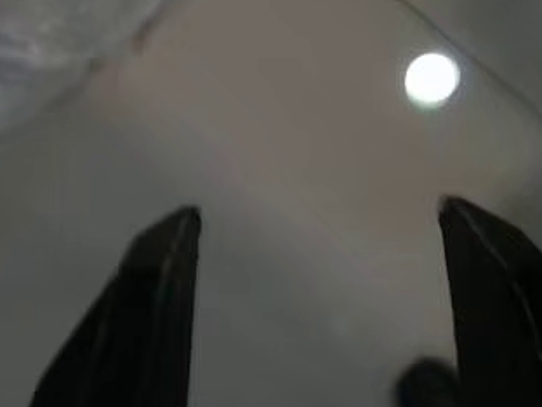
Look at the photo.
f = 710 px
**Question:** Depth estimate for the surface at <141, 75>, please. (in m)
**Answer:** Roughly 0.668 meters.

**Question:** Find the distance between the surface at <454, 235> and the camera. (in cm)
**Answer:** It's 10.8 centimeters away.

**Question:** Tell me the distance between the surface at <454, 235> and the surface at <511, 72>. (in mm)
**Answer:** Straight line: 611 millimeters.

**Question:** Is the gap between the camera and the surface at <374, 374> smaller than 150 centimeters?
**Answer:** Yep.

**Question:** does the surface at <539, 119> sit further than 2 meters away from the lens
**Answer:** Nope.

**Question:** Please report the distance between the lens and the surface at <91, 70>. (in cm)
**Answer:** Looks like 65.9 centimeters.

